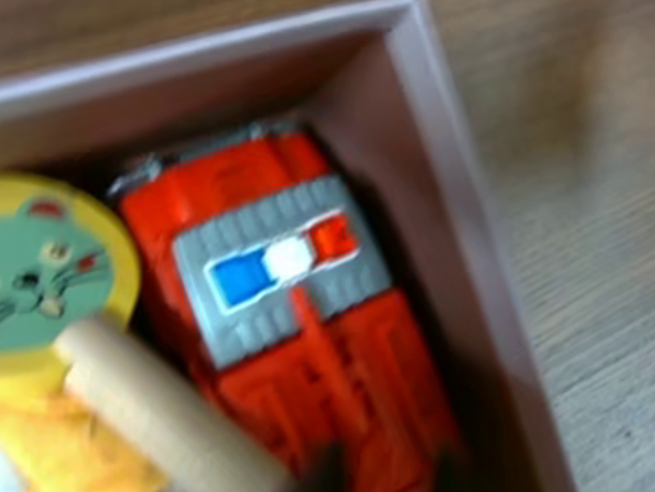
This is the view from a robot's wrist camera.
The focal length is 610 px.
The approach-axis offset between the TCP and the wooden handle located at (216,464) is 1 centimeter.
Measured sideways from the fingers, the position of the wooden handle is 3 centimeters left.
